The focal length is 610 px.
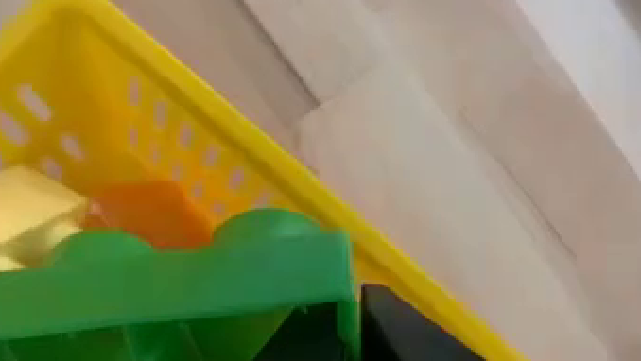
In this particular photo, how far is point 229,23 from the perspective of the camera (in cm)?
17.9

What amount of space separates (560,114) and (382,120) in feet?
0.19

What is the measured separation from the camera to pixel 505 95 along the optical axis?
194 mm

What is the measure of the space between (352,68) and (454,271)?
0.07 meters

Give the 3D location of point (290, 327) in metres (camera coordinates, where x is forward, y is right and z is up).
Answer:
(0.085, -0.004, -0.021)

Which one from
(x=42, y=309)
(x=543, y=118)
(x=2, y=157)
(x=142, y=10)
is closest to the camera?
(x=42, y=309)

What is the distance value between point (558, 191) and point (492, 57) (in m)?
0.05

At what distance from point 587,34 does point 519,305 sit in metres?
0.09

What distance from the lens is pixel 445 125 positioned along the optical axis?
0.19 metres

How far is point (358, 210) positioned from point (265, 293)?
3.58 inches

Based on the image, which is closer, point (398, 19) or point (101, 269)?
point (101, 269)

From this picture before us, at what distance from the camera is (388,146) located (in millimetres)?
182

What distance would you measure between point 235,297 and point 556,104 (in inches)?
5.71

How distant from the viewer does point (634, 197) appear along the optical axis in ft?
0.65

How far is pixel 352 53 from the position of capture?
0.610 feet

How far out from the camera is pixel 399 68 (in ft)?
0.62

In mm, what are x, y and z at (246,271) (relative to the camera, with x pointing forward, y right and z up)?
(93, -11, -14)

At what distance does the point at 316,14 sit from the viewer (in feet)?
0.61

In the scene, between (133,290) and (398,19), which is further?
(398,19)

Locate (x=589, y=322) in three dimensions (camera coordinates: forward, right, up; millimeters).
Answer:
(185, 81, -43)

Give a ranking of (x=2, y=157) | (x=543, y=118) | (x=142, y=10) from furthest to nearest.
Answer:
(x=543, y=118) > (x=142, y=10) > (x=2, y=157)

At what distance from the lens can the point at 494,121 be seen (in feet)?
0.63

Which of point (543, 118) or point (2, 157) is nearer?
point (2, 157)
